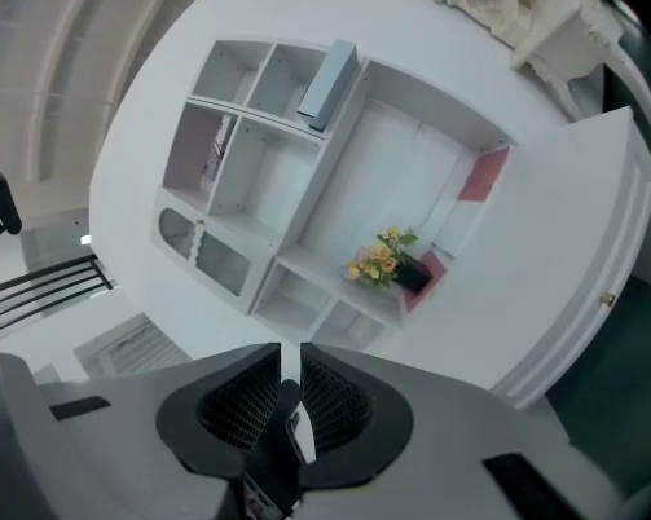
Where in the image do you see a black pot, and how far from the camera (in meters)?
(412, 274), 0.661 meters

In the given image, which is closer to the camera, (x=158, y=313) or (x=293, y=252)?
(x=293, y=252)

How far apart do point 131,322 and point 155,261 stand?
36.03 inches

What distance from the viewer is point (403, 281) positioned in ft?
2.217

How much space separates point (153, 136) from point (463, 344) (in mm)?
1829

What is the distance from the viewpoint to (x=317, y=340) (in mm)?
816

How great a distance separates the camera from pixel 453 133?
611 mm

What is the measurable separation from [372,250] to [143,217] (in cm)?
160.1

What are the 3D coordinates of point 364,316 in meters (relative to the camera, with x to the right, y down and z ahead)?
(0.192, 0.276, 0.950)

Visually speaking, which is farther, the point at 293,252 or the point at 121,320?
the point at 121,320

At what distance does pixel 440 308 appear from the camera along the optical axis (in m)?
0.528

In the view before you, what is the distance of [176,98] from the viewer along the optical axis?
76.2 cm

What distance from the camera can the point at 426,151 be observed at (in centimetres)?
68.9

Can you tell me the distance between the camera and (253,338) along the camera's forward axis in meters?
1.158

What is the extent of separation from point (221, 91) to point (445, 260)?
1.177 m

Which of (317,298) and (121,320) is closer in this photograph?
(317,298)

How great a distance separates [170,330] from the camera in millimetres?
1378

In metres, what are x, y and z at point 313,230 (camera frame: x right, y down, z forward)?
(-0.051, -0.130, 0.867)
